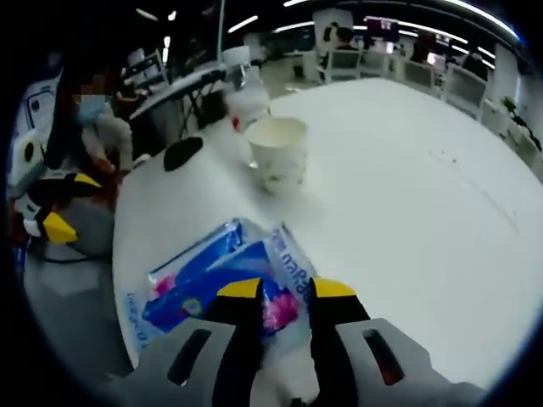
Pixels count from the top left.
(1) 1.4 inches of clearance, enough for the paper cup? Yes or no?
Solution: no
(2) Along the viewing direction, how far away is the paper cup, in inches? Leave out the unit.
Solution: 6.7
